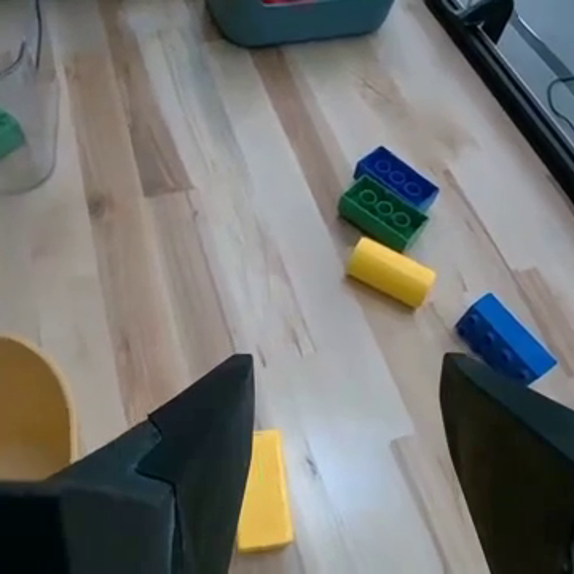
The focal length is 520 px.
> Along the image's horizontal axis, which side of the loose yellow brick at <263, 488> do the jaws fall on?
right
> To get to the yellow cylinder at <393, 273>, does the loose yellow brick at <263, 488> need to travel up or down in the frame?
up
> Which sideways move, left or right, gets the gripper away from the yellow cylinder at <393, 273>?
left
